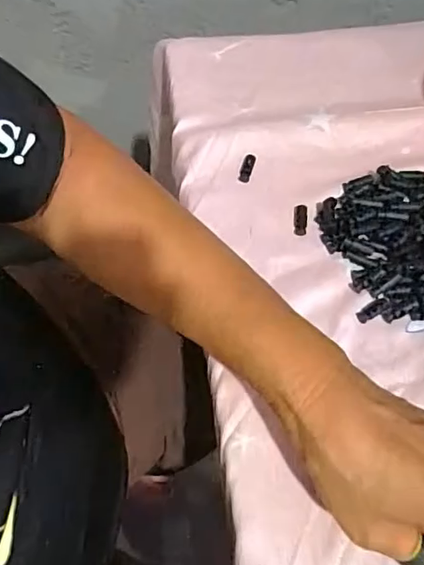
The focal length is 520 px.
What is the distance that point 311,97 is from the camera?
1.558 ft

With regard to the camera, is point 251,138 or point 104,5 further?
point 104,5

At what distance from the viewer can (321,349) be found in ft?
0.915

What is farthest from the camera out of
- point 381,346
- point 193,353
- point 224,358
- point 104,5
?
point 104,5

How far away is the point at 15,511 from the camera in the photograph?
0.262m

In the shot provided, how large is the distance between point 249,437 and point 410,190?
234 millimetres

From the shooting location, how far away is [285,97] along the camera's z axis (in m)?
0.469

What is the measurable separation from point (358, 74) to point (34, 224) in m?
0.338

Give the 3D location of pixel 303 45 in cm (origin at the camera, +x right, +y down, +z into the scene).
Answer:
(9.1, -23.5, 49.9)

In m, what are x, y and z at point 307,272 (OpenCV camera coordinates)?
(0.072, -0.008, 0.388)

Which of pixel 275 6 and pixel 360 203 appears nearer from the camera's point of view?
pixel 360 203

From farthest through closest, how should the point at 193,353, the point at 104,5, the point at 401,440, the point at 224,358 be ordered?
the point at 104,5
the point at 193,353
the point at 224,358
the point at 401,440

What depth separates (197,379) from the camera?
55.7 cm

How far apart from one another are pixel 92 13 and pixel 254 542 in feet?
2.401

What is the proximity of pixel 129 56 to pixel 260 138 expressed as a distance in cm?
46.6

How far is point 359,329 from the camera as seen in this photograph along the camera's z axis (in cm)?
36.9

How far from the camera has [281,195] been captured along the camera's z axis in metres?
0.421

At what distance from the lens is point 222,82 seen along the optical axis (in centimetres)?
47.5

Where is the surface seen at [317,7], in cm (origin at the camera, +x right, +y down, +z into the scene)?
(16.1, -42.0, 76.5)

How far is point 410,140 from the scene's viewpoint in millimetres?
449

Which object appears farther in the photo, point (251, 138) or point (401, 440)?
point (251, 138)

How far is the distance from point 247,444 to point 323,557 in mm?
75

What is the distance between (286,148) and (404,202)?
109 millimetres
